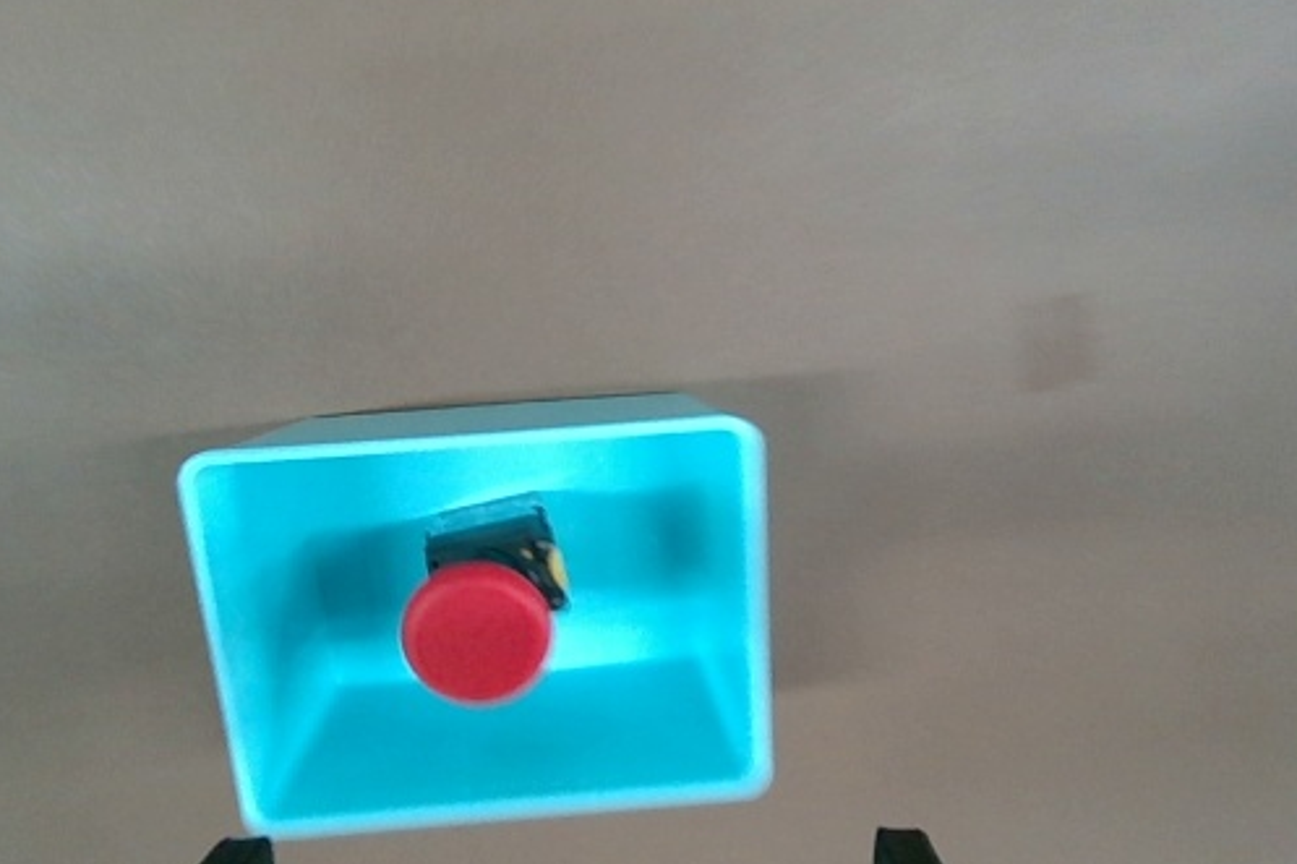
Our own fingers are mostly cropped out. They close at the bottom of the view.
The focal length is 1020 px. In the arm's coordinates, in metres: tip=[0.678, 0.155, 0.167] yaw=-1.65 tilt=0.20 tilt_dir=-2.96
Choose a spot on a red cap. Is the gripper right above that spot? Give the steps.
Red cap: at (476, 622)
Going straight down, the gripper lands at: (585, 521)
Offset right in the picture ≈ -0.026 m
Offset up in the picture ≈ 0.001 m
Picture right, in the arm's axes = (cos(yaw), sin(yaw)) = (cos(-1.65), sin(-1.65)) = (-0.079, -0.997)
Picture up, in the arm's axes = (-sin(yaw), cos(yaw)) = (0.997, -0.079)
Move = offset right × picture right + offset up × picture up = -0.026 × (-0.079, -0.997) + 0.001 × (0.997, -0.079) = (0.003, 0.026) m
Goal = tip + move = (0.678, 0.155) + (0.003, 0.026) = (0.681, 0.181) m
Distance to move = √(0.003² + 0.026²) = 0.026 m
Lined up (within 0.02 m)? 0.026 ≥ 0.02, so no
